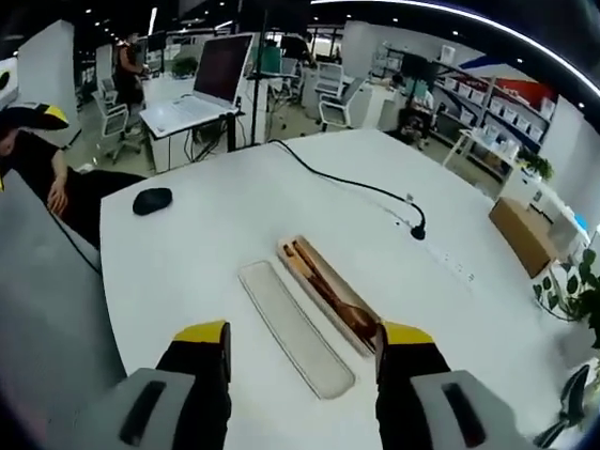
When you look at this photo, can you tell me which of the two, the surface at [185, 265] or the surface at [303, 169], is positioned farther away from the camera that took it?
surface at [303, 169]
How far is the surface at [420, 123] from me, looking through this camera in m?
3.62
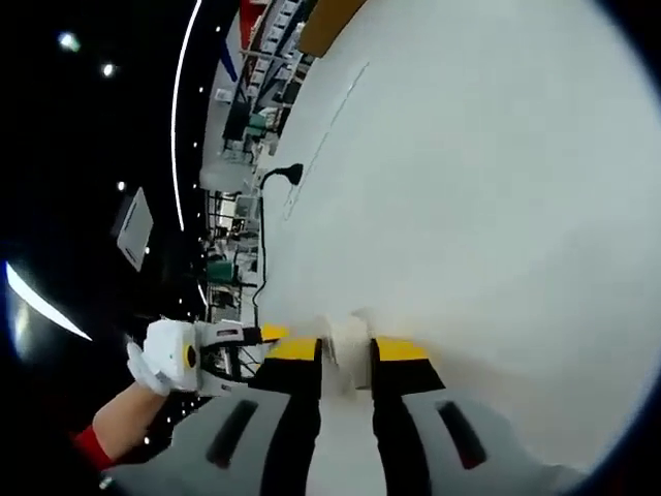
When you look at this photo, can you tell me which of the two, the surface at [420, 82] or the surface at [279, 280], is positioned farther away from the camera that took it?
surface at [279, 280]
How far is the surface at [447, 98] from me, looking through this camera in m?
0.08
